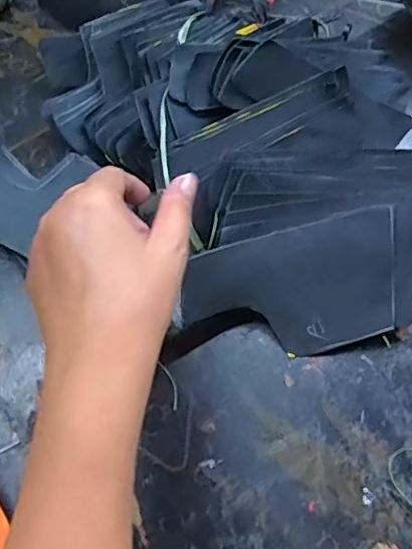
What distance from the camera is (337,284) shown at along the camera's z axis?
1.233 ft

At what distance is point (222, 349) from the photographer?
38.5 cm

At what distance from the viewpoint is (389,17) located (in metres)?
0.483

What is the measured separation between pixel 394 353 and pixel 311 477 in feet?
0.305

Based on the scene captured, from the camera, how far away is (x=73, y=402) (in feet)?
0.873

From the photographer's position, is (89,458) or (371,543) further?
(371,543)

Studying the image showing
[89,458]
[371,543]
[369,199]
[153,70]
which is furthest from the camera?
[153,70]

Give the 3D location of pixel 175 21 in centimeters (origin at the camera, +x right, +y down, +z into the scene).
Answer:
(-2.3, -19.1, 42.1)

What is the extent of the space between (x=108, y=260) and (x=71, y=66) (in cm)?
23.5

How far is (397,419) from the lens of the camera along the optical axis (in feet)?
1.191

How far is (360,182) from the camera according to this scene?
379 millimetres

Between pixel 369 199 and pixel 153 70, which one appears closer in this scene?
pixel 369 199

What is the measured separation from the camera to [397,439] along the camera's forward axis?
0.359 metres

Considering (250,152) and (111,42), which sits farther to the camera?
(111,42)

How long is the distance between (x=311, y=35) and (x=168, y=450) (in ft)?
1.013

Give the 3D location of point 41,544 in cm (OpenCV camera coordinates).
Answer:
(-6.6, 10.8, 24.7)

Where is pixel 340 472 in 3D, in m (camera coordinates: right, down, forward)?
(0.079, 0.115, 0.354)

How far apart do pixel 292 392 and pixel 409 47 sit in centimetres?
31.0

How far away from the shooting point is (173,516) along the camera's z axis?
35.4cm

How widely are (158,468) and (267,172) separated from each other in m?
0.198

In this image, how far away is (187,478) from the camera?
36.1 cm

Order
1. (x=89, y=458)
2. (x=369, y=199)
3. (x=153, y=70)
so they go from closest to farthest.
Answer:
1. (x=89, y=458)
2. (x=369, y=199)
3. (x=153, y=70)

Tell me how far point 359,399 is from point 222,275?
0.114 meters
